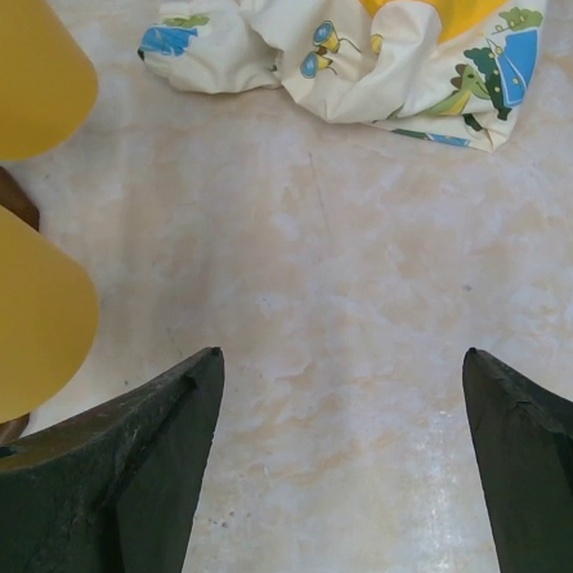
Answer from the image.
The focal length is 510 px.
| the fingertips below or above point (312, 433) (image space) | above |
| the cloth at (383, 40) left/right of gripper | right |
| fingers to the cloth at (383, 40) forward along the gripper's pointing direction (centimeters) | 25.2 |
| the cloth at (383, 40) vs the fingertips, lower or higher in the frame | higher |
